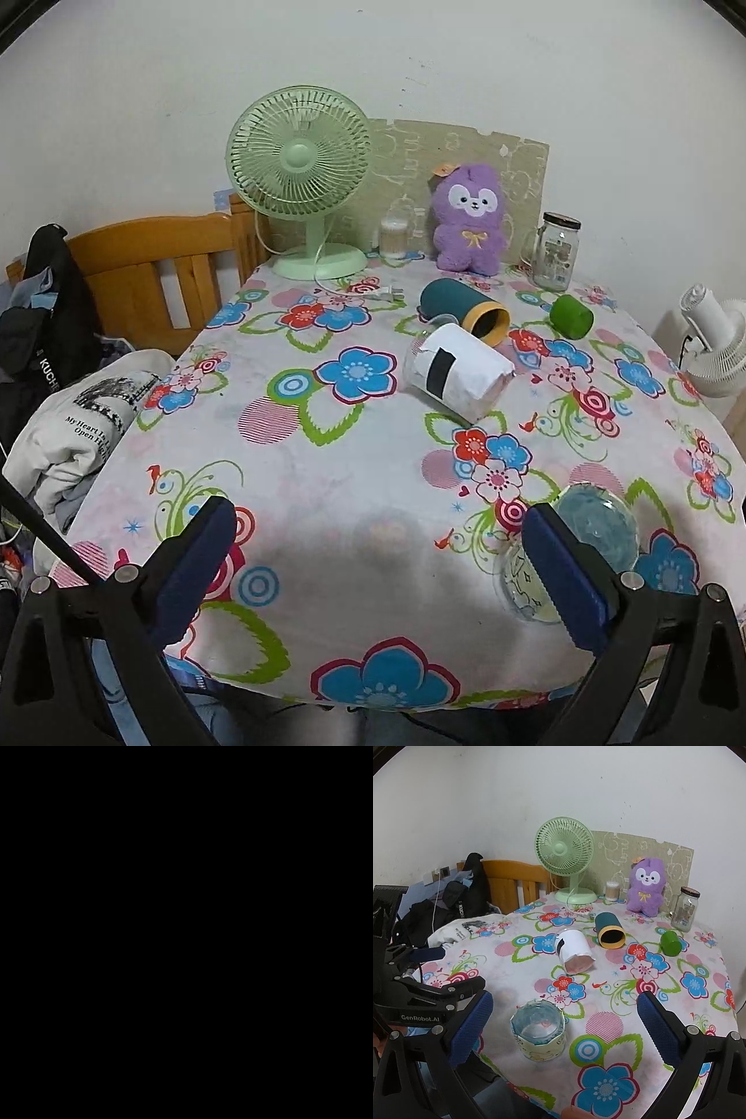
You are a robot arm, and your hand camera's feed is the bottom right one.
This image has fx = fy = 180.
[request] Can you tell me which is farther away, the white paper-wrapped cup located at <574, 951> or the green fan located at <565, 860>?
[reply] green fan
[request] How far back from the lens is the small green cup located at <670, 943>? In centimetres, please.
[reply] 36.7
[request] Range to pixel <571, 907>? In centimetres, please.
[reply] 64.7
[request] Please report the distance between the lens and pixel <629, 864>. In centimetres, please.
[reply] 64.1
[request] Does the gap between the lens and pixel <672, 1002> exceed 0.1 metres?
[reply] yes
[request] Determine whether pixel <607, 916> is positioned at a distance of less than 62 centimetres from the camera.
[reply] yes
